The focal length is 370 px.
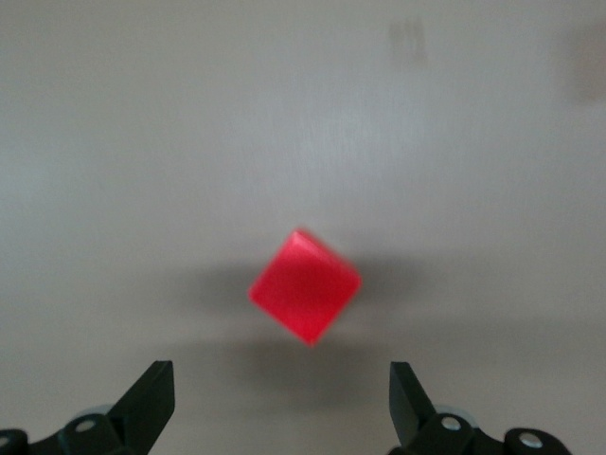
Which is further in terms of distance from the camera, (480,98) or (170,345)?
(170,345)

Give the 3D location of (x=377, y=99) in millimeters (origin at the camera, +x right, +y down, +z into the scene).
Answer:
(48, -89, 246)

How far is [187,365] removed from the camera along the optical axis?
10.47 inches

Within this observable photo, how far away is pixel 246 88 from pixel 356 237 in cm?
12.7

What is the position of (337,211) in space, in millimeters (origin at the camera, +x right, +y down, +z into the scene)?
(22, -14, 253)

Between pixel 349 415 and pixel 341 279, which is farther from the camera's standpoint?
pixel 349 415

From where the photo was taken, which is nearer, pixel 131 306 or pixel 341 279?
pixel 341 279

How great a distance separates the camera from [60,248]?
264mm

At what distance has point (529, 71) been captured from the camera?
0.788ft

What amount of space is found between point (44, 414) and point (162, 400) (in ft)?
0.688

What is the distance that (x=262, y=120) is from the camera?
25.1 cm

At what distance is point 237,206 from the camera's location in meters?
0.256

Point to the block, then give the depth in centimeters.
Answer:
(305, 286), 20.9 centimeters

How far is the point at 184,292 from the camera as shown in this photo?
26.2 cm

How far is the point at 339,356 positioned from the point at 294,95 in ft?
0.605

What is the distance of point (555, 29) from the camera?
0.780ft

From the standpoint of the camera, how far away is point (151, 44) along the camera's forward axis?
0.251 m

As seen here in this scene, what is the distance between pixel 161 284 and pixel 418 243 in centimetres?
18.3
